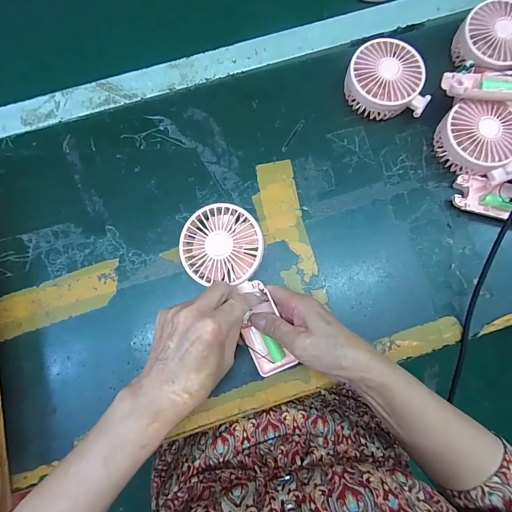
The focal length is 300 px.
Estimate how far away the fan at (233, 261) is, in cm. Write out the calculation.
Edge pixels: (214, 203), (263, 376)
Actual size ≈ 18.9 cm
Size in the image = √((263 - 214)² + (376 - 203)²) = 180 px
Distance from the camera = focal length · actual size / size in the image = 300 · 18.9 / 180 = 31.5 cm
